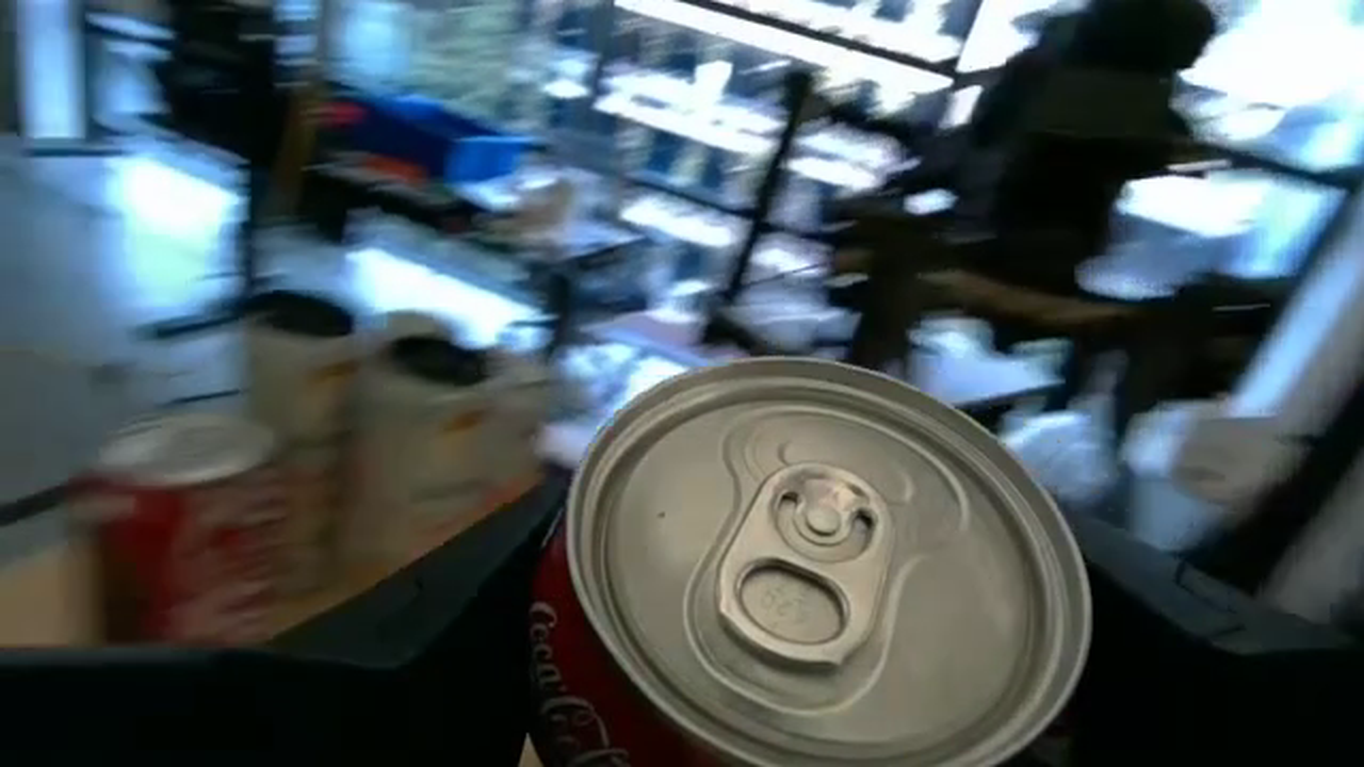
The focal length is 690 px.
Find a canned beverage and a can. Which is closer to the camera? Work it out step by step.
Canned beverage: pixel (177, 501), depth ≈ 24.9 cm
Can: pixel (813, 599), depth ≈ 7.0 cm
Depths: 7.0 < 24.9
Closer: can
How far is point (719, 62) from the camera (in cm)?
241.9
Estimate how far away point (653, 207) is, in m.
2.596
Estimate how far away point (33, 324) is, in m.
2.318
